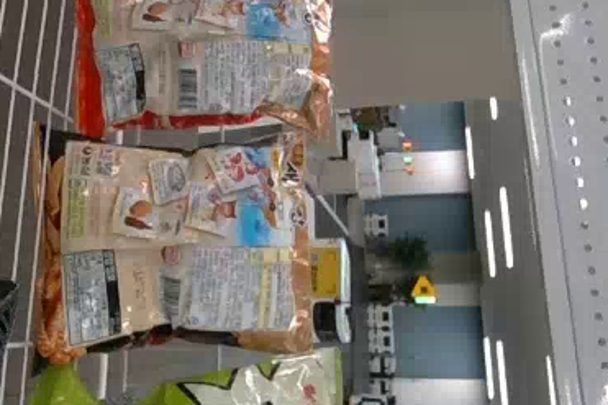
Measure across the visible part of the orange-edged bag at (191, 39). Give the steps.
True span ≈ 20.1 cm
Edges: (79, 39), (330, 39)
Apparent span = 330 - 79 = 251 px
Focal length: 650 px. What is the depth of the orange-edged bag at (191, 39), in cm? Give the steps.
Distance from the camera = focal length · true span / apparent span = 650 · 20.1 / 251 = 52.1 cm
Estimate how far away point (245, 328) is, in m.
0.461
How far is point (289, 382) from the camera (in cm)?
46.1
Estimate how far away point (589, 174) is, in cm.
48.1
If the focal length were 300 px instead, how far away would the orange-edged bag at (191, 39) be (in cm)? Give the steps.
Distance from the camera = focal length · true span / apparent span = 300 · 20.1 / 251 = 24.0 cm
